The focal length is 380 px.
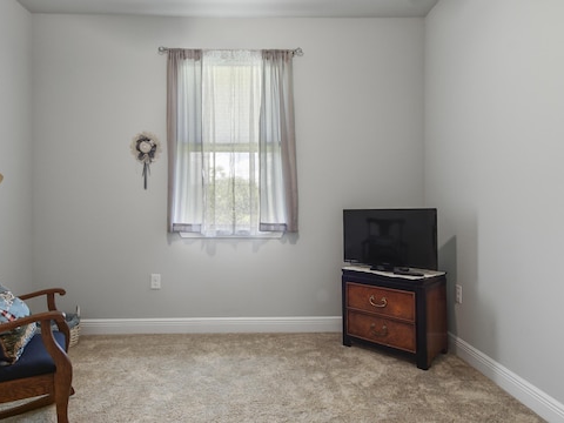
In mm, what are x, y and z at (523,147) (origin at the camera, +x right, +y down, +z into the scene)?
(1346, -357, 2050)

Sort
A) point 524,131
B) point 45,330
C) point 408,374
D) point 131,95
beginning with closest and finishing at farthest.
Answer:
point 45,330
point 524,131
point 408,374
point 131,95

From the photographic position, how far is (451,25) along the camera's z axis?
2.78 metres

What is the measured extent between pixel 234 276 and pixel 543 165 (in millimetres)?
2388

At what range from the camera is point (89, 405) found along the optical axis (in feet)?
6.86

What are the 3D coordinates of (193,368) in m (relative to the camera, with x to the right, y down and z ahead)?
(-0.59, 1.05, 2.55)

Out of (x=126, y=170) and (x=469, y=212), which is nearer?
(x=469, y=212)

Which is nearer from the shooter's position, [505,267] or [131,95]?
[505,267]

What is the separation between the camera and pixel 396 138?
327cm

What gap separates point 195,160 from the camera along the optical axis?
10.6 ft

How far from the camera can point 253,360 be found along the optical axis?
2673 millimetres

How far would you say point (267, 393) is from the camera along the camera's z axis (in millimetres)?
2202

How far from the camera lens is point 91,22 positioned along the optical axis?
323 centimetres

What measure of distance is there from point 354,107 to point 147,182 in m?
1.90

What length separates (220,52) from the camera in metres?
3.21

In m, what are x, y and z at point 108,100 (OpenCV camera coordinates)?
(-1.47, -0.94, 3.24)

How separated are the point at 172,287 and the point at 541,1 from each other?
10.5 feet

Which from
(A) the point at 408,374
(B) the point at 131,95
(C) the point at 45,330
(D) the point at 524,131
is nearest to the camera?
(C) the point at 45,330

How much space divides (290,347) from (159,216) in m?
1.55

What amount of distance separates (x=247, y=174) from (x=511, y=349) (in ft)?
7.42

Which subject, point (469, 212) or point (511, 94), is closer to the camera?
point (511, 94)

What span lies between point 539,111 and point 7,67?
11.9 feet

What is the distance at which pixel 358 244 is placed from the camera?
2945 mm
